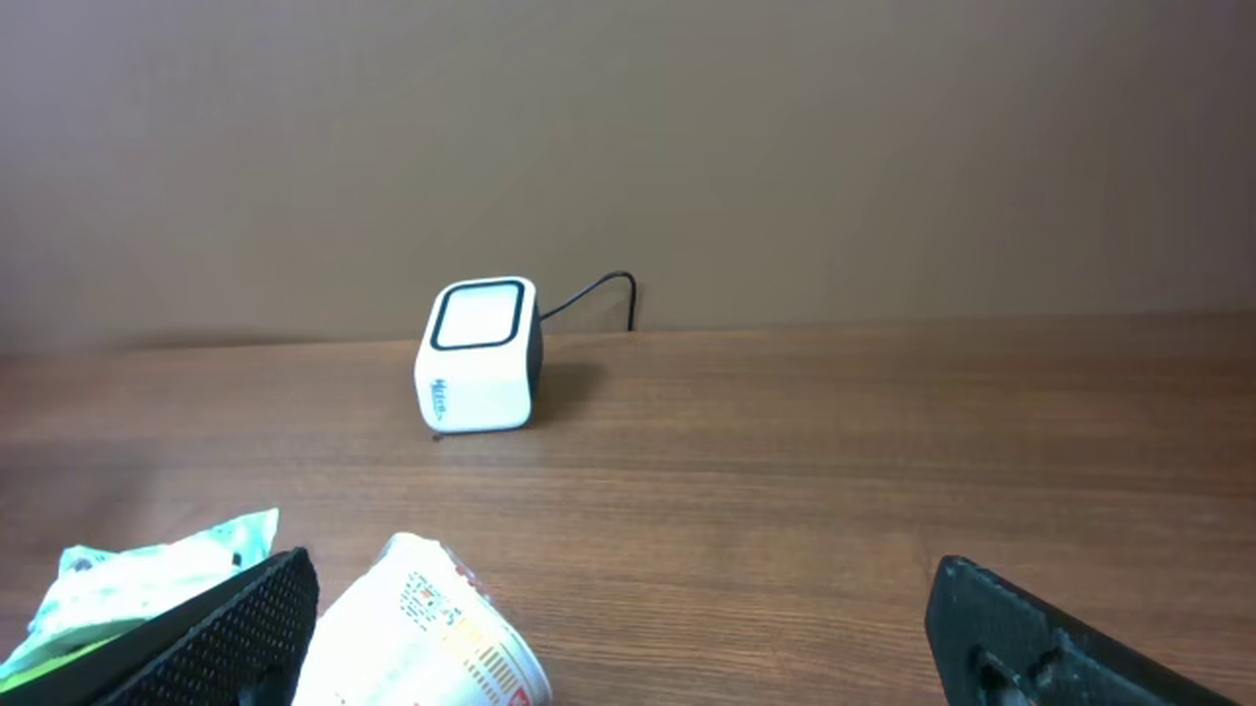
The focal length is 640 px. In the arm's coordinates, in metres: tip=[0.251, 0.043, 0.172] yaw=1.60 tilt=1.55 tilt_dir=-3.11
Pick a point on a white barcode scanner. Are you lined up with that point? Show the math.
White barcode scanner: pixel (481, 352)
Going straight down, the gripper lands: below the image
Error right in the image ≈ -0.125 m
Error up in the image ≈ 0.371 m
Image right, in the arm's axes = (cos(yaw), sin(yaw)) = (cos(1.60), sin(1.60)) = (-0.029, 1.000)
Image up, in the arm's axes = (-sin(yaw), cos(yaw)) = (-1.000, -0.029)
Move = error right × image right + error up × image up = -0.125 × (-0.029, 1.000) + 0.371 × (-1.000, -0.029) = (-0.367, -0.136) m
Target = tip + move = (0.251, 0.043) + (-0.367, -0.136) = (-0.116, -0.093) m
Distance to move = √((-0.367)² + (-0.136)²) = 0.391 m
Lined up (within 0.02 m)? 0.391 ≥ 0.02, so no
